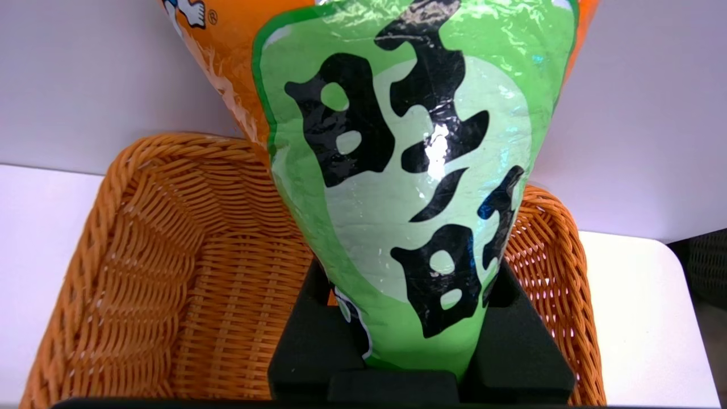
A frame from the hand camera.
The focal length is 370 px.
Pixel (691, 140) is 6 inches above the table.
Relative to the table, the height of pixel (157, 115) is 4 inches.
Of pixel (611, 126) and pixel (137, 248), pixel (137, 248) is lower.
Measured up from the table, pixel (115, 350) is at 2 inches.
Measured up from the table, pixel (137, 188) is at 3 inches.
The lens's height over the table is 12 inches.
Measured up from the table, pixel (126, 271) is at 3 inches.
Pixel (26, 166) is 0 inches above the table.
